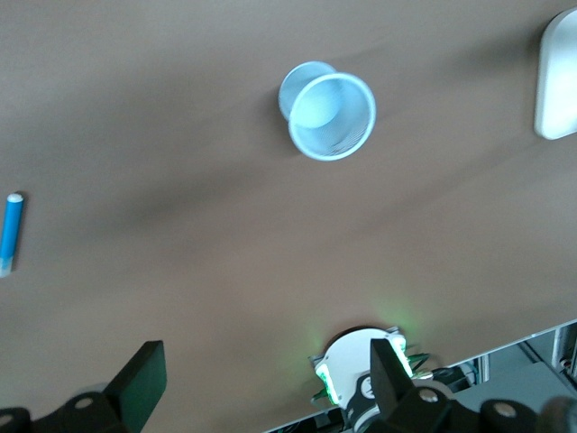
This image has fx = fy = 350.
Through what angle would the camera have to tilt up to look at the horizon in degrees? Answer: 58 deg
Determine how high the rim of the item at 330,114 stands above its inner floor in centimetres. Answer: 9 centimeters
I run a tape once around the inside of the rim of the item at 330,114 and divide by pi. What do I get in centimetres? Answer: 8 centimeters
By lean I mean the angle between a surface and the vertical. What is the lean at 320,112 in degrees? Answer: 86 deg
